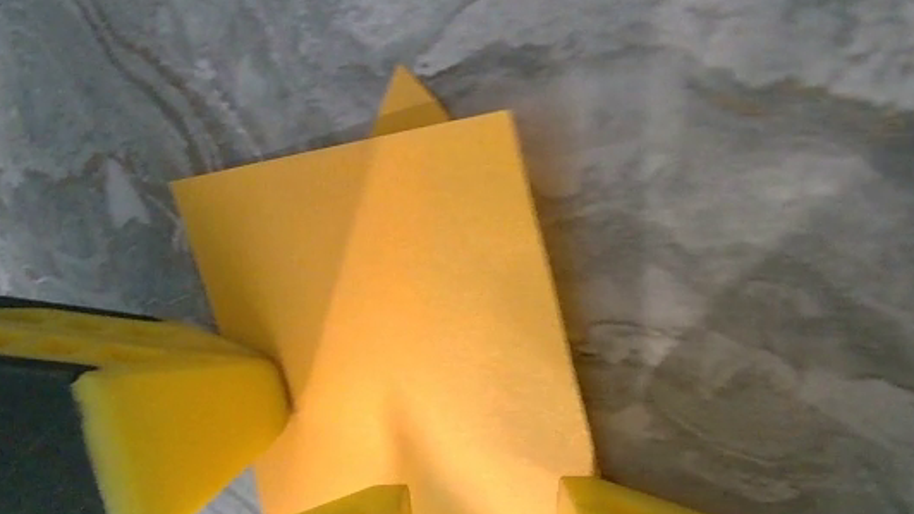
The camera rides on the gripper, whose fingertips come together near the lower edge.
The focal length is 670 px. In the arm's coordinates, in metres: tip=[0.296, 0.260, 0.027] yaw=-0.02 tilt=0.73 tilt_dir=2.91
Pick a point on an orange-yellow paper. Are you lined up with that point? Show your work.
Orange-yellow paper: at (378, 262)
Going straight down, the gripper lands at: (526, 480)
Error right in the image ≈ -0.028 m
Error up in the image ≈ 0.029 m
Image right, in the arm's axes = (cos(yaw), sin(yaw)) = (cos(-0.02), sin(-0.02)) = (1.000, -0.020)
Image up, in the arm's axes = (-sin(yaw), cos(yaw)) = (0.020, 1.000)
Move = error right × image right + error up × image up = -0.028 × (1.000, -0.020) + 0.029 × (0.020, 1.000) = (-0.027, 0.030) m
Goal = tip + move = (0.296, 0.260) + (-0.027, 0.030) = (0.269, 0.290) m
Distance to move = √((-0.027)² + 0.030²) = 0.040 m
Lined up (within 0.02 m)? 0.040 ≥ 0.02, so no
